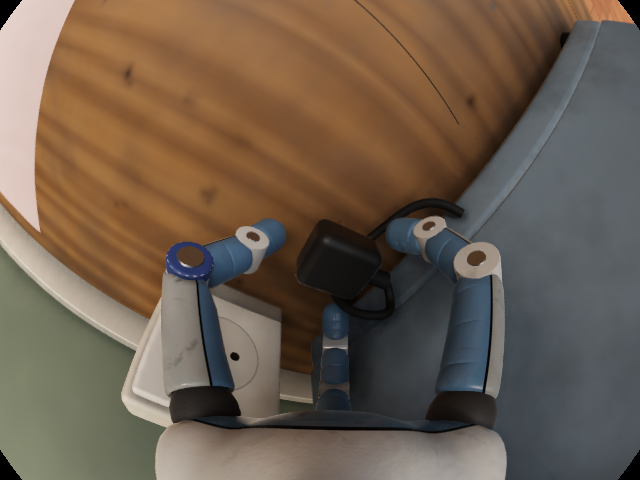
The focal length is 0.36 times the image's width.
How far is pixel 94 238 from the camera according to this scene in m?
0.137

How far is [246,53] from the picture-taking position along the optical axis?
8.9 centimetres

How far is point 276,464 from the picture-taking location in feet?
0.060

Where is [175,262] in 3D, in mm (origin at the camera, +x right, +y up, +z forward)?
(-48, -7, 66)

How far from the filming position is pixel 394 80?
103 mm

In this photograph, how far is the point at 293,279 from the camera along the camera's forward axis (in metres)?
0.176

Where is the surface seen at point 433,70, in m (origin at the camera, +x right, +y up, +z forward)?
(0.067, 0.100, 0.098)

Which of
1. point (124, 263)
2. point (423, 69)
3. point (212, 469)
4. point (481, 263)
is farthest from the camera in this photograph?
point (124, 263)

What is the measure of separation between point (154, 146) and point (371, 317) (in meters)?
0.169

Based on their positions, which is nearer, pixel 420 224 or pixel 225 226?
pixel 420 224

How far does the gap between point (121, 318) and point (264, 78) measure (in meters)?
0.266

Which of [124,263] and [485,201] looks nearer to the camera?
[485,201]

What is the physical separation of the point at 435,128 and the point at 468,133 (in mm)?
28

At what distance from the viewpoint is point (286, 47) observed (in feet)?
0.295

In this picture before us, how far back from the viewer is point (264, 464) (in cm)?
1.8

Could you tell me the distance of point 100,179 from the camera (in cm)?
11.2

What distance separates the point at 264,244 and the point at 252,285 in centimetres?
8.8

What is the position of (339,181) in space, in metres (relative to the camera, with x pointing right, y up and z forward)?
(0.012, 0.035, 0.136)

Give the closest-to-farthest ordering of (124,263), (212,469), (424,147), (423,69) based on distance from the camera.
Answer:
(212,469) → (423,69) → (424,147) → (124,263)

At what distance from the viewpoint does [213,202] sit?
0.135m

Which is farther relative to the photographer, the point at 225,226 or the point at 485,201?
the point at 225,226

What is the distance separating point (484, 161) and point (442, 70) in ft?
0.239

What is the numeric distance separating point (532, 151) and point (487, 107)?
1.80 inches
